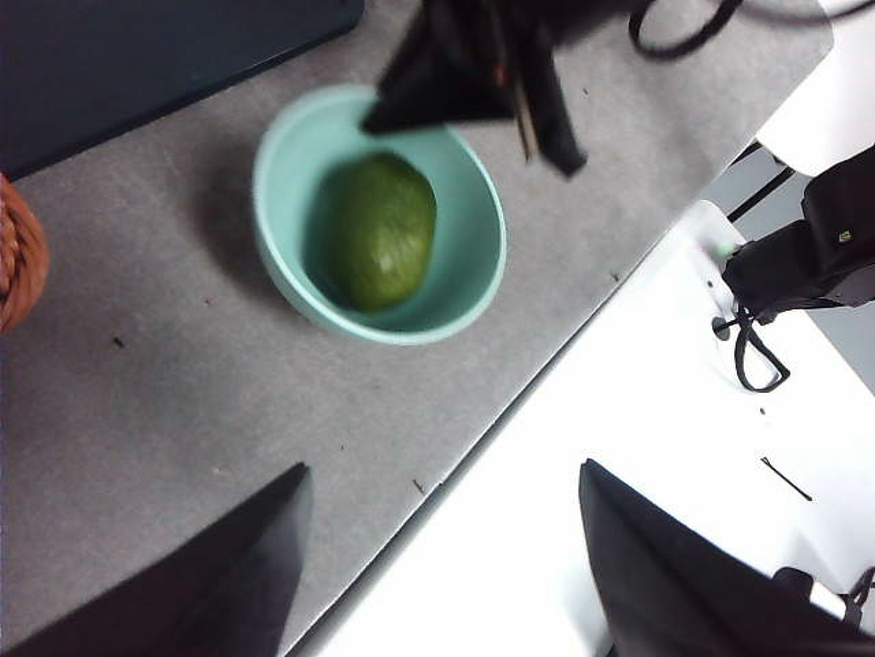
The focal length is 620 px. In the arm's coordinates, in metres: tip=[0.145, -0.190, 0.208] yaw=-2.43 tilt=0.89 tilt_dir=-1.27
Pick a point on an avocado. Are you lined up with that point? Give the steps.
Avocado: at (379, 229)
Going straight down, the gripper lands at: (266, 557)
Offset right in the picture ~ 0.024 m
Offset up in the picture ~ 0.143 m
Picture right, in the arm's axes = (cos(yaw), sin(yaw)) = (cos(-2.43), sin(-2.43)) = (-0.757, -0.653)
Picture up, in the arm's axes = (-sin(yaw), cos(yaw)) = (0.653, -0.757)
Move = offset right * picture right + offset up * picture up = 0.024 * (-0.757, -0.653) + 0.143 * (0.653, -0.757) = (0.075, -0.124) m
Goal = tip + move = (0.145, -0.190) + (0.075, -0.124) = (0.220, -0.314) m
Distance to move = sqrt(0.075**2 + (-0.124)**2) = 0.145 m
Lined up (within 0.02 m)? 0.145 >= 0.02, so no
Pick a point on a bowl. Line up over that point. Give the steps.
Bowl: at (464, 296)
Going straight down, the gripper lands at: (266, 557)
Offset right in the picture ~ 0.076 m
Offset up in the picture ~ 0.125 m
Picture right, in the arm's axes = (cos(yaw), sin(yaw)) = (cos(-2.43), sin(-2.43)) = (-0.757, -0.653)
Picture up, in the arm's axes = (-sin(yaw), cos(yaw)) = (0.653, -0.757)
Move = offset right * picture right + offset up * picture up = 0.076 * (-0.757, -0.653) + 0.125 * (0.653, -0.757) = (0.024, -0.144) m
Goal = tip + move = (0.145, -0.190) + (0.024, -0.144) = (0.169, -0.334) m
Distance to move = sqrt(0.024**2 + (-0.144)**2) = 0.146 m
Lined up already (within 0.02 m)? 0.146 >= 0.02, so no
